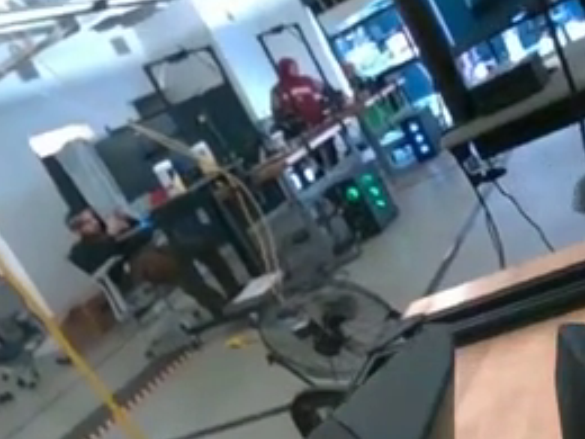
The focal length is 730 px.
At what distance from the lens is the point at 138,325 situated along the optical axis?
16.906 feet

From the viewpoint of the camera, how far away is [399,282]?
12.338ft

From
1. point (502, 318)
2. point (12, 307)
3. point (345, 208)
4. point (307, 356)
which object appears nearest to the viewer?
point (502, 318)

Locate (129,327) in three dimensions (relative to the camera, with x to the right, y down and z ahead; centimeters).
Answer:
(-106.6, 72.9, 519.1)

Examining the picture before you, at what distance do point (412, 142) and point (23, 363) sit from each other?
321.9 centimetres

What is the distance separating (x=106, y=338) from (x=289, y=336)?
264.3cm

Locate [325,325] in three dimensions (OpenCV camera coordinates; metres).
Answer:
(0.133, 0.403, 2.806)

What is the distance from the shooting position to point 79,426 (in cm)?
450.2

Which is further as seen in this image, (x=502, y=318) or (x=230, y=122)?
(x=230, y=122)

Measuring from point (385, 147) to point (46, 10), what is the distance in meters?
2.326

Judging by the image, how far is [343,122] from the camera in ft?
16.881

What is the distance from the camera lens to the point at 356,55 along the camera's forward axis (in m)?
5.118

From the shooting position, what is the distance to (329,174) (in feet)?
16.408

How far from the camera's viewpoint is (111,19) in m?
5.219

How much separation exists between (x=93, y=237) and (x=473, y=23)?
426.7 centimetres

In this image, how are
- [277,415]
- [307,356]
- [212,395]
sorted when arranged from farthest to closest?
[212,395] → [277,415] → [307,356]

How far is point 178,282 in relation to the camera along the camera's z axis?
478.1 centimetres

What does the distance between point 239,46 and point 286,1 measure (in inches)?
18.58

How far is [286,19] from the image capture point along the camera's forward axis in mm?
5265

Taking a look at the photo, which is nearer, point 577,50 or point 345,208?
point 577,50

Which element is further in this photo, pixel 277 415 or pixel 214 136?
pixel 214 136

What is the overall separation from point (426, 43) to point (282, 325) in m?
1.997

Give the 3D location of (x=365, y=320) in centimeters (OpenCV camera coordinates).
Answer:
(28.1, 38.1, 274.1)
